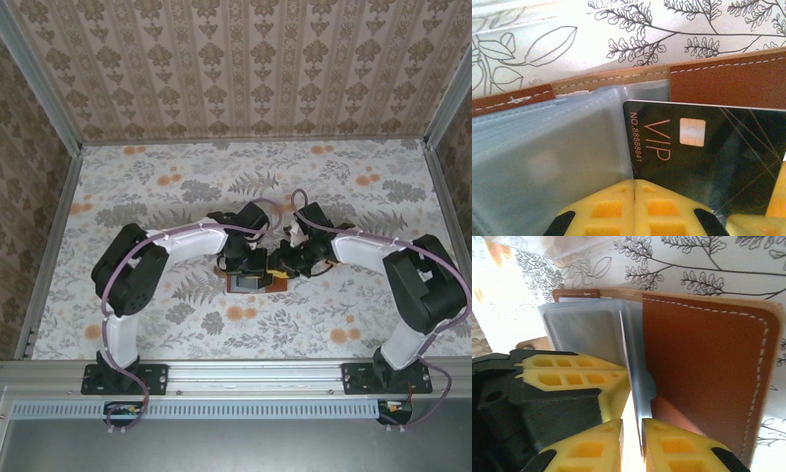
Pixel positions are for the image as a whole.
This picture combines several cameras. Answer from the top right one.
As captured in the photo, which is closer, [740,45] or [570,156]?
[570,156]

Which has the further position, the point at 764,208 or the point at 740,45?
the point at 740,45

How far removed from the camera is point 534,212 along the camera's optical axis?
0.230 feet

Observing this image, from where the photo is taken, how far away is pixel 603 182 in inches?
3.21

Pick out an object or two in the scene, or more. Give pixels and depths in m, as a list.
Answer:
- black credit card (717, 157): 0.070 m
- dark vip card (707, 147): 0.070 m

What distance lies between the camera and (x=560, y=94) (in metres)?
0.071

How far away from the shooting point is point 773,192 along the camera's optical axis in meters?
0.070

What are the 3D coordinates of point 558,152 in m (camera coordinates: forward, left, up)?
(0.068, 0.026, -0.012)

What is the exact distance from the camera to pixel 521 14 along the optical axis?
5.8 cm

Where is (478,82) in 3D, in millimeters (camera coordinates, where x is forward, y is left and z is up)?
(62, 50, 12)

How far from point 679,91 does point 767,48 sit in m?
0.059

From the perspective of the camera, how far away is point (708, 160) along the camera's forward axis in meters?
0.072

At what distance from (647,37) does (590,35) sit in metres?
0.022

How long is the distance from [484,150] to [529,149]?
0.013m

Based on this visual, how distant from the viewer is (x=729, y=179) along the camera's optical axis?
0.072 meters

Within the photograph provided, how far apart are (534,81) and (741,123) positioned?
7.2 cm

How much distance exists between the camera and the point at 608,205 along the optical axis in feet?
0.229
